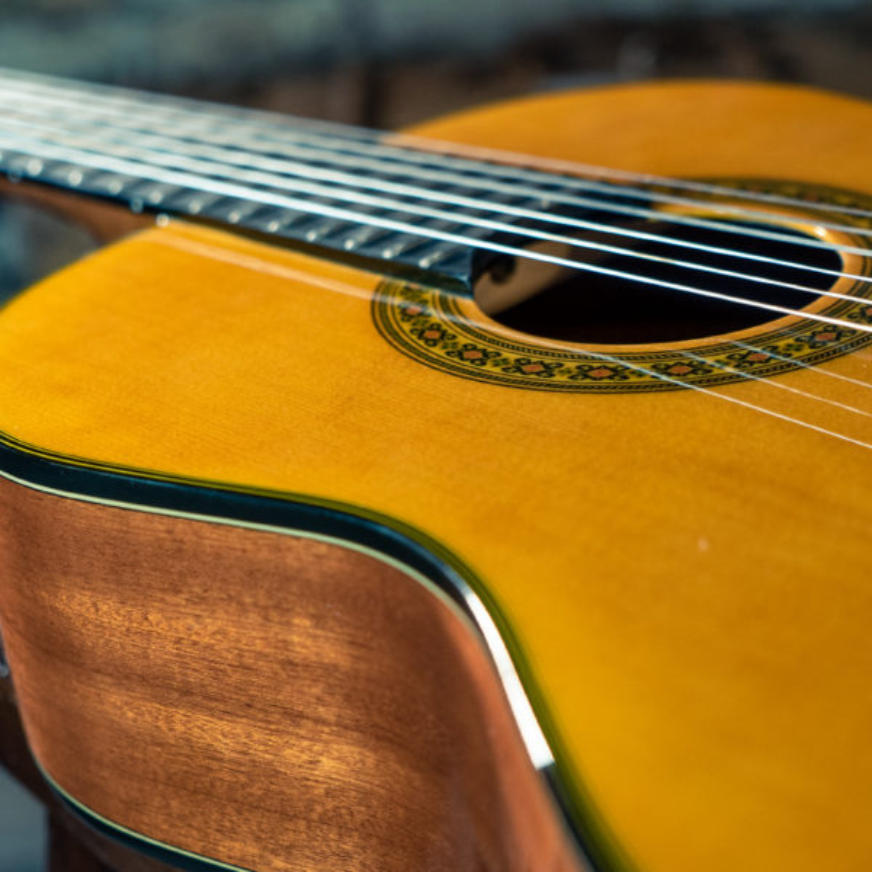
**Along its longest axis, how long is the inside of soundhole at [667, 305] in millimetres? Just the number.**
82

